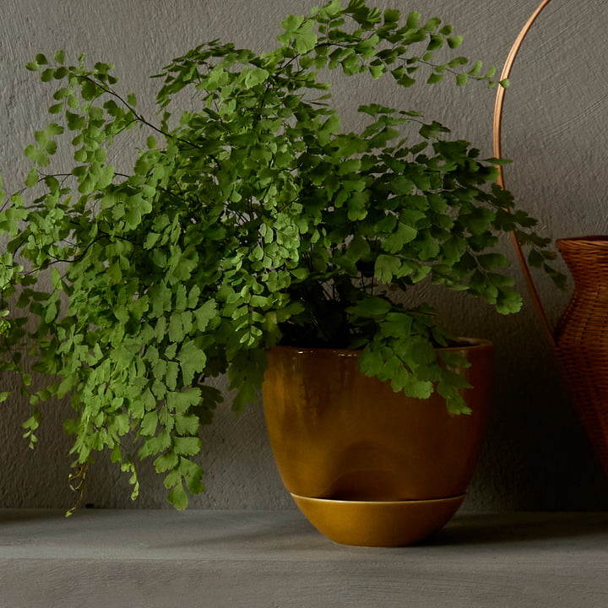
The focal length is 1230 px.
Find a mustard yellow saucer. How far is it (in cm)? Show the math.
Position in the image: (377, 518)
Edges: (308, 518), (457, 510)
Span in the image = sqrt((457 - 308)**2 + (518 - 510)**2) = 149 px
Physical span ~ 11.3 cm
Depth = focal length * physical span / span in the image = 1230 * 11.3 / 149 = 93.3 cm
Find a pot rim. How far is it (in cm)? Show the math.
Position in the image: (355, 353)
Edges: (268, 350), (492, 344)
Span in the image = sqrt((492 - 268)**2 + (350 - 344)**2) = 224 px
Physical span ~ 17.5 cm
Depth = focal length * physical span / span in the image = 1230 * 17.5 / 224 = 96.1 cm
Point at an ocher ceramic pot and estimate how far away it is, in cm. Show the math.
Position in the image: (371, 445)
Edges: (265, 408), (469, 479)
Span in the image = sqrt((469 - 265)**2 + (479 - 408)**2) = 216 px
Physical span ~ 16.3 cm
Depth = focal length * physical span / span in the image = 1230 * 16.3 / 216 = 92.8 cm
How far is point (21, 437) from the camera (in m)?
1.126
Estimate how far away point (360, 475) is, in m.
0.927
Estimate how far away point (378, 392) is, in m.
0.914
